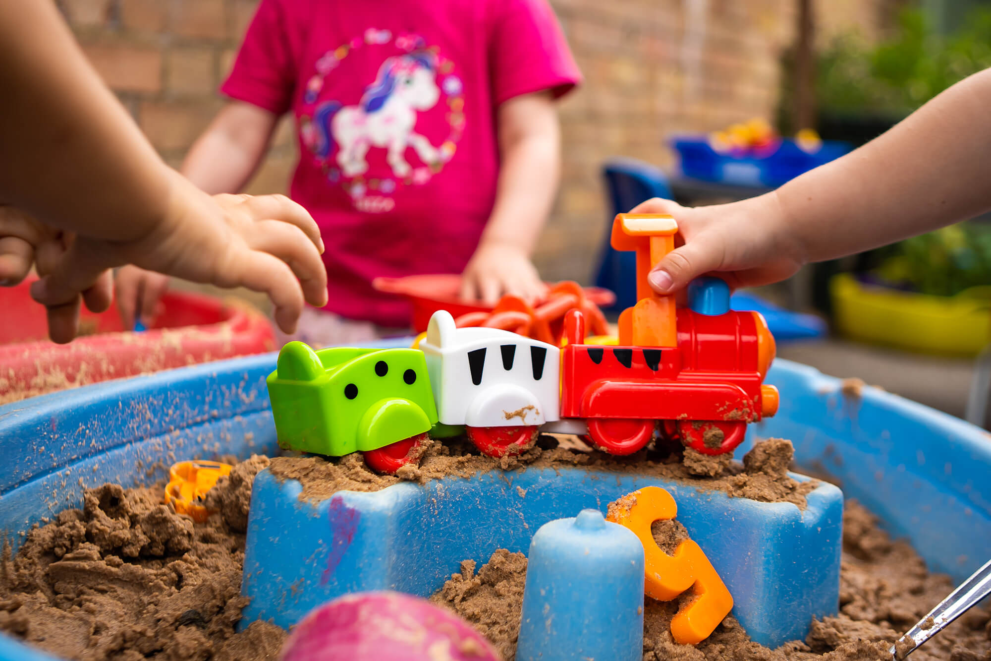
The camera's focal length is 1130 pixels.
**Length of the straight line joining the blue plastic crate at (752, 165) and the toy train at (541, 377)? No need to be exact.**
143 centimetres

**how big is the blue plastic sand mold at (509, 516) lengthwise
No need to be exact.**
33 centimetres

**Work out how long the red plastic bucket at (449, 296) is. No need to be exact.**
19 centimetres

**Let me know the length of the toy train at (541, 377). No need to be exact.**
29 centimetres

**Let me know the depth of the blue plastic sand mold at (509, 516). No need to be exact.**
67 centimetres

